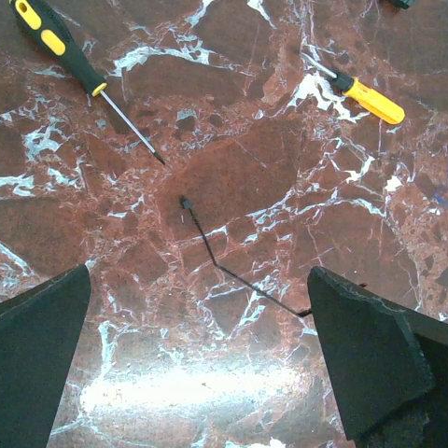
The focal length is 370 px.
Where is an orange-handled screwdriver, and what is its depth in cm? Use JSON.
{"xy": [371, 100], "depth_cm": 35.6}
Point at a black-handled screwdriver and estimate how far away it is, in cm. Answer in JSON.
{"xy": [40, 21], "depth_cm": 25.4}
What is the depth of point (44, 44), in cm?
26.1
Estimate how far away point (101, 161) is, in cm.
29.2
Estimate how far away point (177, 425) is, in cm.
31.4
